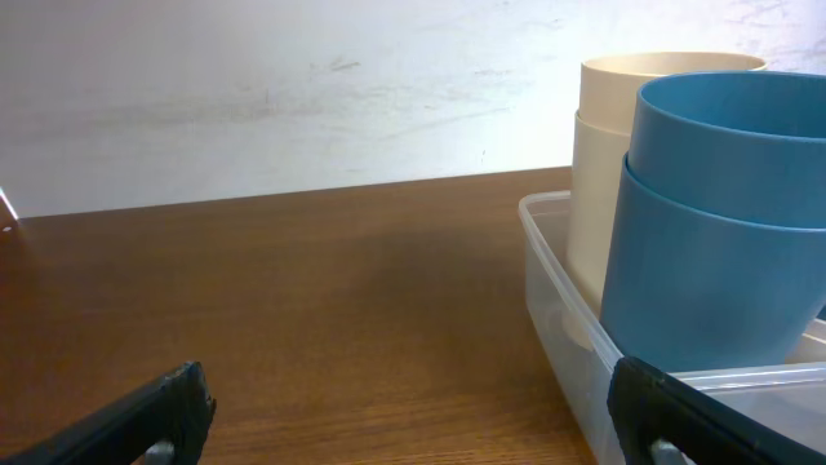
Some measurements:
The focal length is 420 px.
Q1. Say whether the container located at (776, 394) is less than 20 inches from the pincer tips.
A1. Yes.

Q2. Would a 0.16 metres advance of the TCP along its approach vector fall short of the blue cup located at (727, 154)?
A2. No.

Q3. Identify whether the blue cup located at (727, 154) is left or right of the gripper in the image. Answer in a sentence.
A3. The blue cup located at (727, 154) is positioned to the gripper's right.

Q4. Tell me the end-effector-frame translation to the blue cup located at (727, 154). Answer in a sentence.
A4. The TCP reaches the blue cup located at (727, 154) after a tool-frame translation of 4.1 inches right, 1.4 inches up and 2.5 inches forward.

